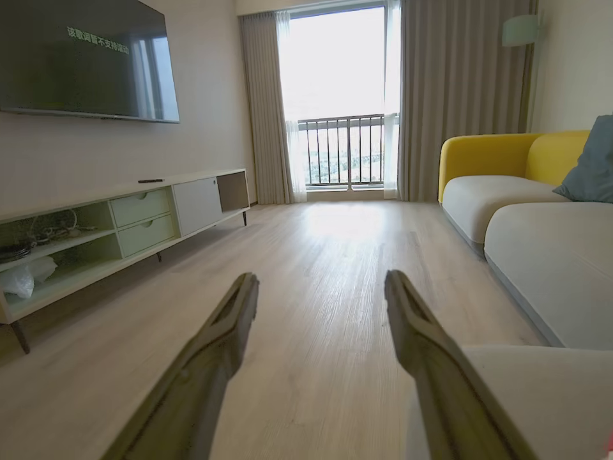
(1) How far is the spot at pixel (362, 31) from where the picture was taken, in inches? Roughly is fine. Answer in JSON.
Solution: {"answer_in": 124}
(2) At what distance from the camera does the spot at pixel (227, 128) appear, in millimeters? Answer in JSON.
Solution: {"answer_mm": 3062}
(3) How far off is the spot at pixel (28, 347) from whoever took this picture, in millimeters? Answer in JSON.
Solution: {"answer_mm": 1158}
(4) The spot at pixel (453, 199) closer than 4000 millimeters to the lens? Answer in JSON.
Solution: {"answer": true}
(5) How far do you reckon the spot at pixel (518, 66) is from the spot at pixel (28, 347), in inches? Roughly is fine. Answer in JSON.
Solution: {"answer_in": 154}
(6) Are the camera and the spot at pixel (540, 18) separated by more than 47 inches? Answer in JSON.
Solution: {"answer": true}
